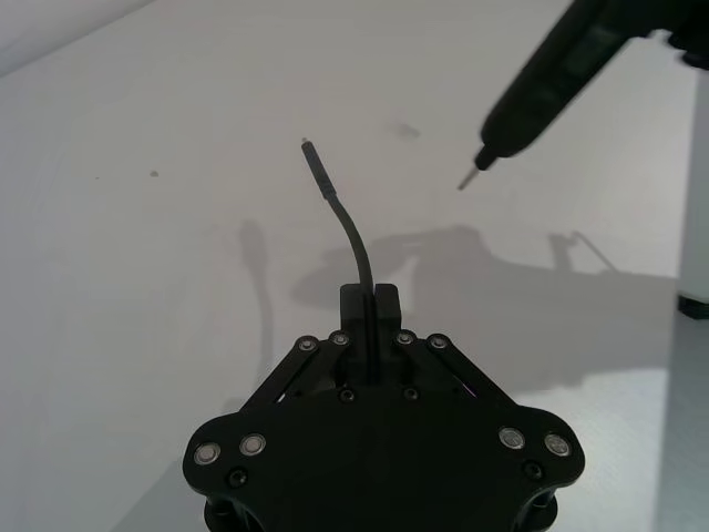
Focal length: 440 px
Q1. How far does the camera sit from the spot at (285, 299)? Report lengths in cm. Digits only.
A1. 25.4

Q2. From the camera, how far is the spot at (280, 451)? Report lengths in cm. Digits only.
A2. 9.8

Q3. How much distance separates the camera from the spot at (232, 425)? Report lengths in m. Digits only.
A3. 0.105

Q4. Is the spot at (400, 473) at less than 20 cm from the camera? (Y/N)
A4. Y

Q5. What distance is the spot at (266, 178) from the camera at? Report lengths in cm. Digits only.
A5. 30.1

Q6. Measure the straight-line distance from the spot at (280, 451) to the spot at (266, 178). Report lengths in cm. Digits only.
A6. 23.1

